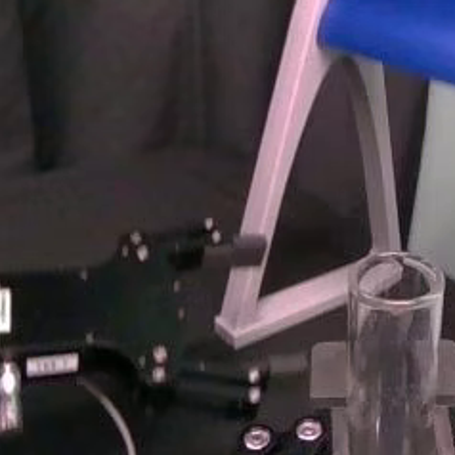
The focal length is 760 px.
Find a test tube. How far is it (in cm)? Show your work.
Position in the image: (373, 345)
Endpoints: (349, 384), (437, 386)
Size in pixels = √((437 − 349)² + (386 − 384)²) = 88 px
True size ≈ 1.6 cm
Distance = focal length × true size / size in pixels = 760 × 1.6 / 88 = 13.8 cm
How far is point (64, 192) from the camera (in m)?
0.744
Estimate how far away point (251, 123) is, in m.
0.903
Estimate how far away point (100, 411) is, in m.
0.455
